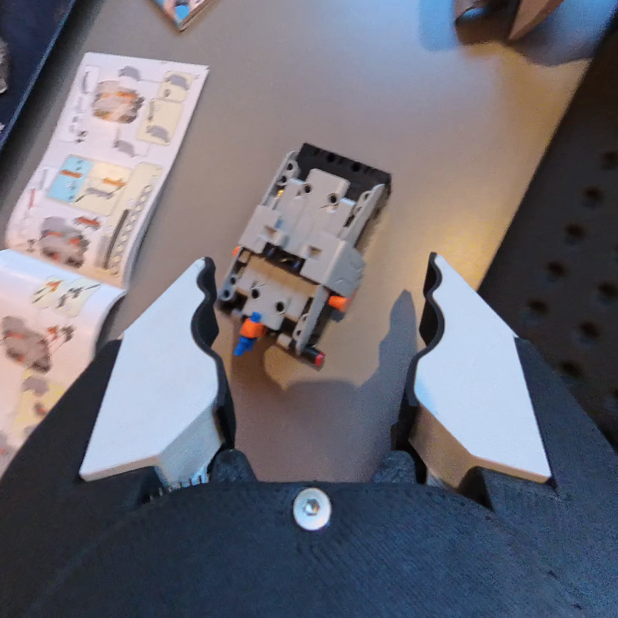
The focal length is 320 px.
Question: Which of the spot at (223, 387) or the spot at (534, 28) is the shorter distance from the camera? Format: JSON
Answer: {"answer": "spot at (223, 387)"}

Question: Which is farther from the spot the photo was taken from, the spot at (264, 112) or the spot at (190, 608)? Format: JSON
Answer: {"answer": "spot at (264, 112)"}

Question: Kindly provide the distance between the spot at (89, 300) and the spot at (223, 387). [metres] Round it. Format: JSON
Answer: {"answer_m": 0.21}

Question: What's the camera depth reading for the spot at (153, 245) in metres? Round it. Format: JSON
Answer: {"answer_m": 0.24}

